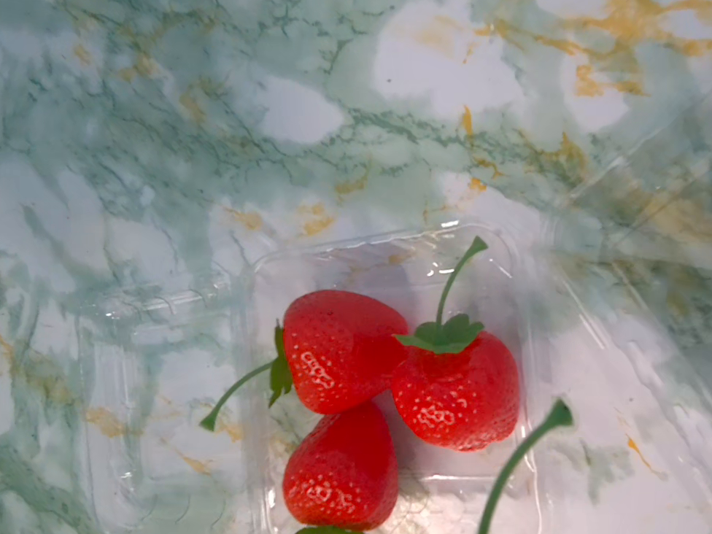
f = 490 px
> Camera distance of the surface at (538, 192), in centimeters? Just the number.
16
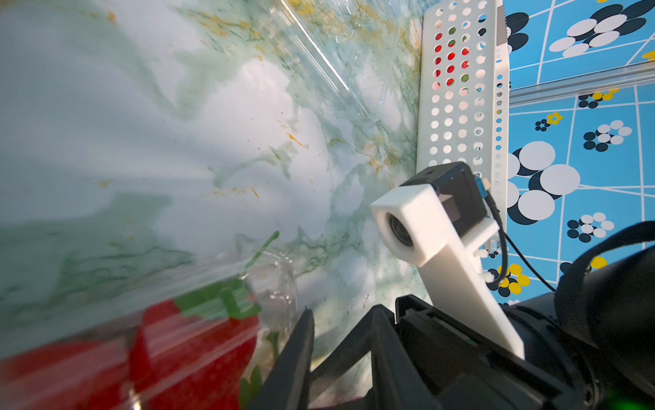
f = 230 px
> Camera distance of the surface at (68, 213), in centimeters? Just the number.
7
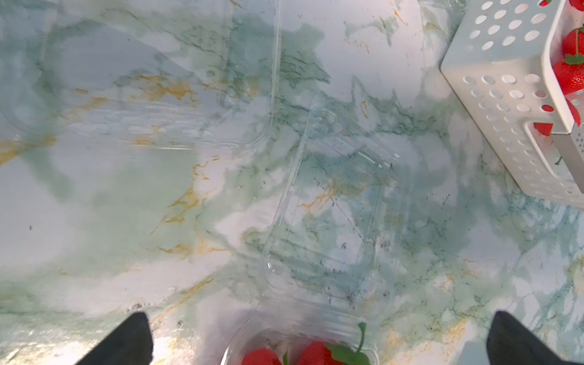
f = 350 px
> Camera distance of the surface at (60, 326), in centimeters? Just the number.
16
